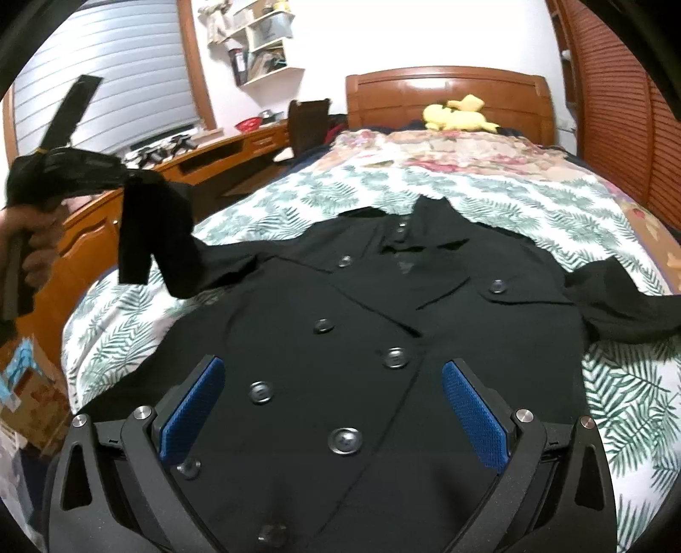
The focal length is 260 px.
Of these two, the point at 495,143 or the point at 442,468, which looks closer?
the point at 442,468

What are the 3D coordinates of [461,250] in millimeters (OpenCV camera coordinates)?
(189, -47, 351)

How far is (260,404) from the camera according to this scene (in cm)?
20.8

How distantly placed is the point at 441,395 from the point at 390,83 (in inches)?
76.02

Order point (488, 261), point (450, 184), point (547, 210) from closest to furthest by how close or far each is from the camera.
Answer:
point (488, 261) < point (547, 210) < point (450, 184)

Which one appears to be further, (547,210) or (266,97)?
(266,97)

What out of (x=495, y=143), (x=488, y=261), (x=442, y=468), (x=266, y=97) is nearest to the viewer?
(x=442, y=468)

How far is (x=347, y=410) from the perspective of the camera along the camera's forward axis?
194mm

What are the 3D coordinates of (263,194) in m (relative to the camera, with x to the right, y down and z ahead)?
(-0.240, -0.303, 0.849)

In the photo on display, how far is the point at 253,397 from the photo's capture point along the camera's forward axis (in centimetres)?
21.4

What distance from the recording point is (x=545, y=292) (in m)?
0.225

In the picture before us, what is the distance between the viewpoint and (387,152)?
1.130 m

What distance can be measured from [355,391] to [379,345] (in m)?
0.057

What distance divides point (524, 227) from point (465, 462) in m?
0.446

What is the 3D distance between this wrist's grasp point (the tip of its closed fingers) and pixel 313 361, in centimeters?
12.7

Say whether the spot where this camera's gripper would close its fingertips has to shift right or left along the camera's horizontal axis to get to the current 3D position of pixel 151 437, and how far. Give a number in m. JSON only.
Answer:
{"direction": "left", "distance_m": 0.059}

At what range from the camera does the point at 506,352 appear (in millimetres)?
195

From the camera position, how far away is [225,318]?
0.305 meters

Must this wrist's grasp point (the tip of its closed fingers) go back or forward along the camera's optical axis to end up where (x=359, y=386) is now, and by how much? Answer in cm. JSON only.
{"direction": "forward", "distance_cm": 8.4}

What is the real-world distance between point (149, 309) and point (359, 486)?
1.435 ft

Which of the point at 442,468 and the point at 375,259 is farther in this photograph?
the point at 375,259

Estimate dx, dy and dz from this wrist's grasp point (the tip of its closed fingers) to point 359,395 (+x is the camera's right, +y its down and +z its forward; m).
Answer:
(0.021, 0.059, 0.075)

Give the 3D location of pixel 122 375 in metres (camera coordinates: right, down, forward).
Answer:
(-0.276, 0.122, 0.244)

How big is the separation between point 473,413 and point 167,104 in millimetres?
2088

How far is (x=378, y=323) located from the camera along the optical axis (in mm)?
275

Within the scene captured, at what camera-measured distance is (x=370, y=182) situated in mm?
719

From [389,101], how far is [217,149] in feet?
3.848
